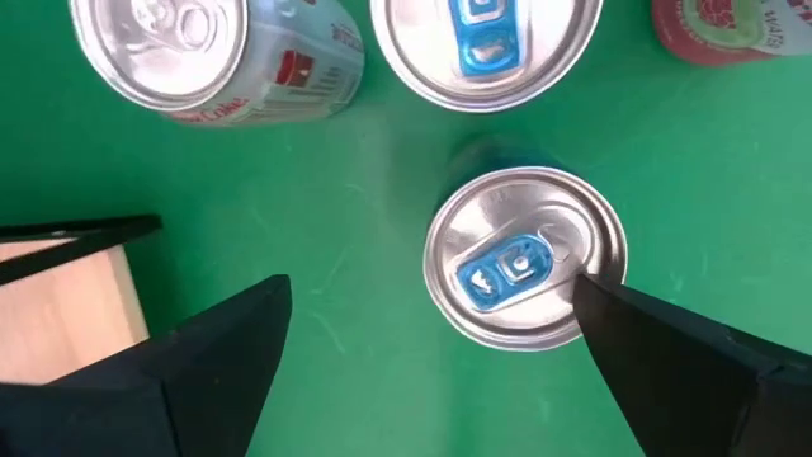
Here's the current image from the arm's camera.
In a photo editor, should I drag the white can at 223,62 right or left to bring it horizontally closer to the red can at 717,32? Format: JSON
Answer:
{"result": "right"}
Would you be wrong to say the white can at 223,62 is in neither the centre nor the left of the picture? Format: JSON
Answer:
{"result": "yes"}
